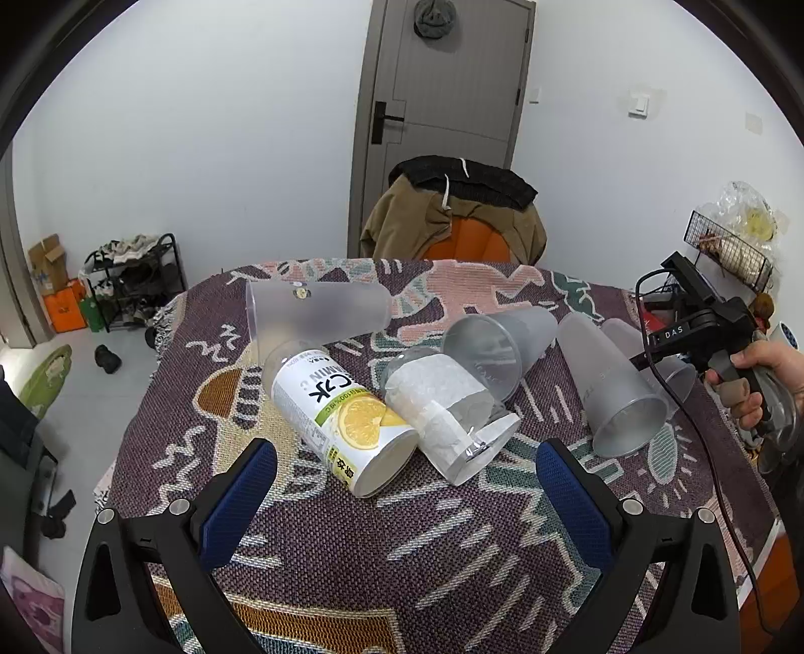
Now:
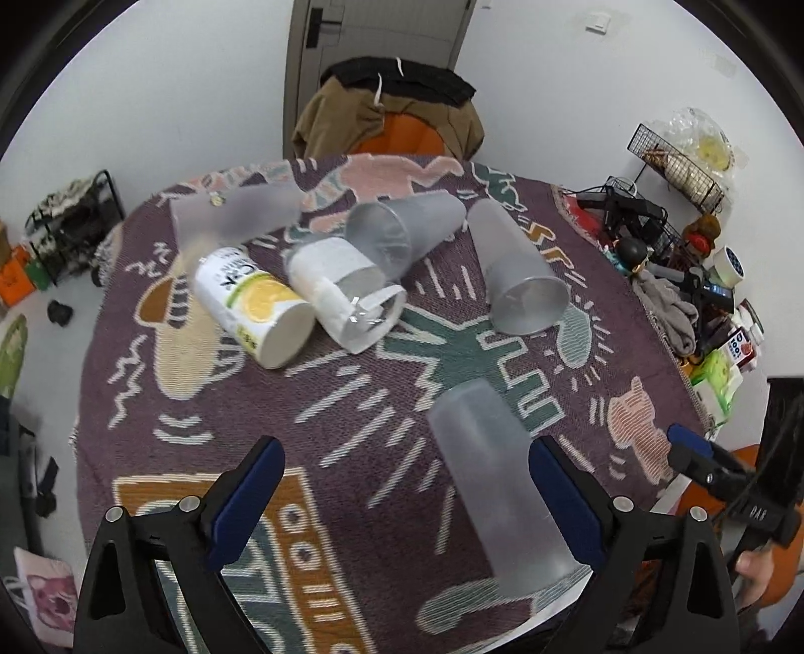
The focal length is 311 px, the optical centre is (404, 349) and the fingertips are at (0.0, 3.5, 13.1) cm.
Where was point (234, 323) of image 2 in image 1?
[325, 443]
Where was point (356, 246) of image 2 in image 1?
[462, 365]
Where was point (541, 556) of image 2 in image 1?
out of view
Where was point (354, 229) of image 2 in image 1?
[452, 344]
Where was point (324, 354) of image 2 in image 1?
[422, 484]
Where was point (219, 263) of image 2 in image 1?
[308, 368]
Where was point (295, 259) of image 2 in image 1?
[394, 375]
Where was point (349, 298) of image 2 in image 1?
[465, 428]
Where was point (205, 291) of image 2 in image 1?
[287, 397]
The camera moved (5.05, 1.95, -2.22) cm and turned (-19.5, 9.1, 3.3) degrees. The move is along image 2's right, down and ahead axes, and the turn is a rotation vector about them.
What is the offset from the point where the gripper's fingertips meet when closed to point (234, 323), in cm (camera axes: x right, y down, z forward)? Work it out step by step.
In image 1: (325, 443)
Lens distortion: too large to triangulate
Depth: about 21.4 cm
Right of the camera: about -13.1 cm
Down from the camera: about -2.0 cm
From the fingertips = (right, down, depth) - fingertips = (-13.1, -2.0, 21.4) - (0.0, 3.5, 13.1) = (-13.1, -5.5, 8.3) cm
Between the fingers? no
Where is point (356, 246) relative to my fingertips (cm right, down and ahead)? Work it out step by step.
In image 1: (462, 365)
Lens distortion: too large to triangulate
Depth: about 31.4 cm
Right of the camera: about -5.2 cm
Down from the camera: about -11.0 cm
From the fingertips = (right, down, depth) - fingertips = (-5.2, -11.0, 31.4) - (0.0, 3.5, 13.1) = (-5.2, -14.5, 18.3) cm
Between the fingers? no
